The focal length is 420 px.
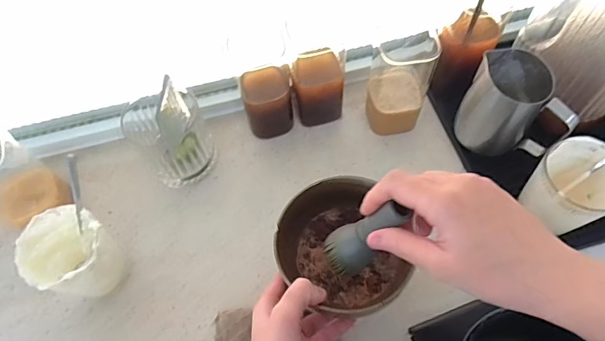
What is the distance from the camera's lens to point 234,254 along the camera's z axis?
47.6cm

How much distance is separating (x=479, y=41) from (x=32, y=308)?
58.5 cm

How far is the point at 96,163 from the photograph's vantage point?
542 millimetres

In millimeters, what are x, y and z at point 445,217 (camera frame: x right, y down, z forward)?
(87, 29, 253)

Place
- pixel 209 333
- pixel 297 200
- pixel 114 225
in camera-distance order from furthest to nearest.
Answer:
pixel 114 225 > pixel 209 333 > pixel 297 200

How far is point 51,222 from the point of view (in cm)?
40.6

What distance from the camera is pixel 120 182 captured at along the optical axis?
51.9 cm

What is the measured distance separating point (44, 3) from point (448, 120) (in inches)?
65.23

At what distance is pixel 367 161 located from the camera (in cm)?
51.9

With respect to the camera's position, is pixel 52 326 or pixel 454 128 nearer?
pixel 52 326

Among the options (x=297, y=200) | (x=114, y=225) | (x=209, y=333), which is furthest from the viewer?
(x=114, y=225)

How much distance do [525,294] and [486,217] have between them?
1.87 inches

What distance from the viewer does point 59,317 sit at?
44.6 centimetres

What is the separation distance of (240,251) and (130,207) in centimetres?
14.8

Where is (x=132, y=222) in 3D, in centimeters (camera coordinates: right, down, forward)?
(-20.2, 6.1, 49.5)

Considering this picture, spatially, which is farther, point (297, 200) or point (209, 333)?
point (209, 333)

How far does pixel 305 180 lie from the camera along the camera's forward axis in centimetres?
51.0

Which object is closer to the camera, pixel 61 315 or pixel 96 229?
pixel 96 229

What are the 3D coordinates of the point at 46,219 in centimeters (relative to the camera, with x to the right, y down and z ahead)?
(-24.7, 4.8, 40.2)

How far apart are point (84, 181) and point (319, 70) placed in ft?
1.050

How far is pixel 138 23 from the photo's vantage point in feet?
5.516

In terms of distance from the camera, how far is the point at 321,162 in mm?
522

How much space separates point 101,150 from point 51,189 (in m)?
0.098
